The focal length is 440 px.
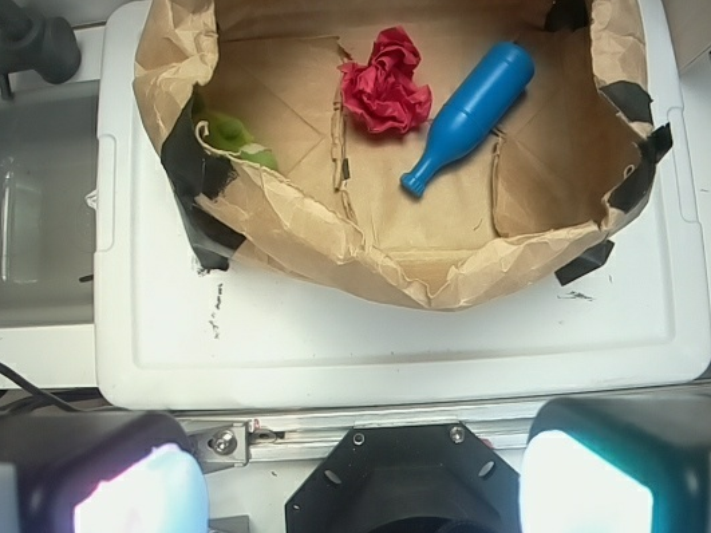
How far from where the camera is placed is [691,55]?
0.284 m

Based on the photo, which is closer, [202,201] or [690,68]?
[202,201]

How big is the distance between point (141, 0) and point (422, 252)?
0.912 ft

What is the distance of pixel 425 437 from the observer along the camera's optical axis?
0.854ft

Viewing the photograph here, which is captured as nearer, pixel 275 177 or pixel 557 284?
pixel 275 177

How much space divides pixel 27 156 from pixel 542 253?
388 millimetres

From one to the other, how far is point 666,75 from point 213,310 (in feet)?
1.160

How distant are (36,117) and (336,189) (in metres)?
0.251

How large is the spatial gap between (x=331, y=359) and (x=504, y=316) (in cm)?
11.4

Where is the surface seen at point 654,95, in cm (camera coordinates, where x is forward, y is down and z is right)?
(29.9, -12.0, 20.8)

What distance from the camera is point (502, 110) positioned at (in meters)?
0.278

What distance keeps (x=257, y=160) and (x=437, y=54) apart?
0.485 feet

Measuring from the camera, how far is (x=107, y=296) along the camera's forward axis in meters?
0.288

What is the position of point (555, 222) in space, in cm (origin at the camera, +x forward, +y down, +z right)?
(28.5, -2.8, 12.9)

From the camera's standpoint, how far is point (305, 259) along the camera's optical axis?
0.183 metres

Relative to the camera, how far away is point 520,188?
28.9cm

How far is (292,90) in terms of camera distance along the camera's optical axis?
30.2 cm

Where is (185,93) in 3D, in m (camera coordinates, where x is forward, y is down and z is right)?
(0.174, -0.069, -0.068)

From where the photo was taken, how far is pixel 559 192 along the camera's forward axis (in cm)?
29.0

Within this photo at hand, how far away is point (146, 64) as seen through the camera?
209 millimetres
